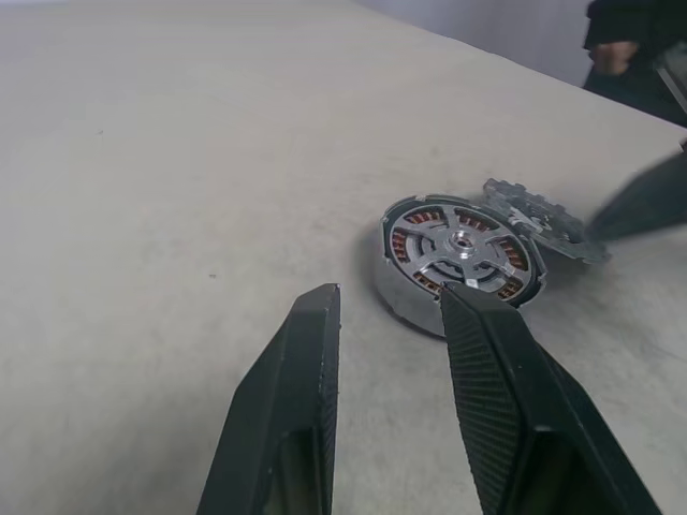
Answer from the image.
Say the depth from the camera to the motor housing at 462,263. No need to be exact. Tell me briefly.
I'd estimate 19 centimetres.
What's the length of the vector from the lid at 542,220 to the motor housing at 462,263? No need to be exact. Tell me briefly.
I get 7 centimetres.
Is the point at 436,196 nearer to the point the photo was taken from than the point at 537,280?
nope
